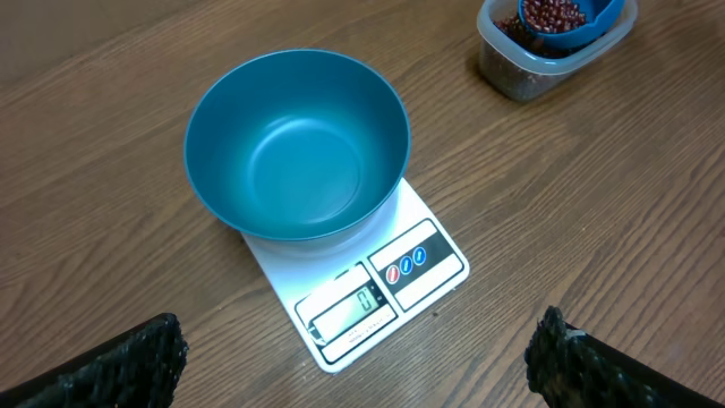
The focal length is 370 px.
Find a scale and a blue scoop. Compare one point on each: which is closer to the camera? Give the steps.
Scale: pixel (356, 279), depth ≈ 31.1 cm
Blue scoop: pixel (564, 39), depth ≈ 35.4 cm
Compare the depths: 31.1 < 35.4
Closer: scale
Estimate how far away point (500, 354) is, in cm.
30.5
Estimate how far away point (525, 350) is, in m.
0.307
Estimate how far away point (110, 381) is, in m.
0.070
